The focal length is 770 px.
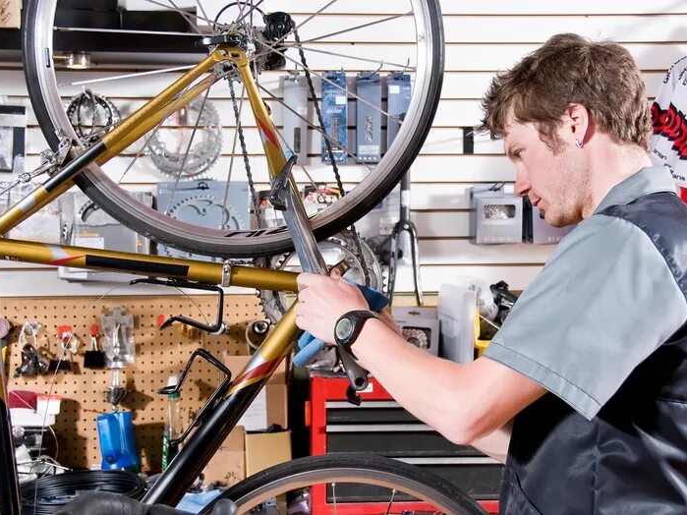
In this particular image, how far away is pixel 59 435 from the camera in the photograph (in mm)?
2638

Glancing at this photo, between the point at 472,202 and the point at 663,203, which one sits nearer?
the point at 663,203

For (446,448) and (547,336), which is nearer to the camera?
(547,336)

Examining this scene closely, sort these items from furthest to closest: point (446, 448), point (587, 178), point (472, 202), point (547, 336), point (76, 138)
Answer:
point (472, 202) → point (446, 448) → point (76, 138) → point (587, 178) → point (547, 336)

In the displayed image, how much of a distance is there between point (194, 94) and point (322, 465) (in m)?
0.86

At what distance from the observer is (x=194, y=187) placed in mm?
2602

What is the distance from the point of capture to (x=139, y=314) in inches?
104

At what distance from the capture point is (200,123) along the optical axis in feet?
8.75

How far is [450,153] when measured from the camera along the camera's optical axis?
2.78 m

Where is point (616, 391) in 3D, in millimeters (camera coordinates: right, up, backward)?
(378, -186, -1052)

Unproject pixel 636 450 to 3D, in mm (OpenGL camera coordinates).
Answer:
(414, -273, -1072)

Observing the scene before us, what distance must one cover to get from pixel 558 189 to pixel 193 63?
1643 mm

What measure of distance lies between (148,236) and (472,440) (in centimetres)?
88

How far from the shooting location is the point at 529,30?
275 centimetres

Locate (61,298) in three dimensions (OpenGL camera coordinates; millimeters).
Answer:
(-955, -138, -2650)

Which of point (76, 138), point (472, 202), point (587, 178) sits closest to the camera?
point (587, 178)

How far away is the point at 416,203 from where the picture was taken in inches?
109

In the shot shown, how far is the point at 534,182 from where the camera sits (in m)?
1.25

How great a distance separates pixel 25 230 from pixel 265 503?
126 cm

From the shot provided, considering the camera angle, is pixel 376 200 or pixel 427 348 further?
pixel 427 348

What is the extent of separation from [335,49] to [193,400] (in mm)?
1315

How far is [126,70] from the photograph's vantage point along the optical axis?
2.64 m

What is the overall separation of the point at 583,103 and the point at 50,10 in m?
1.19
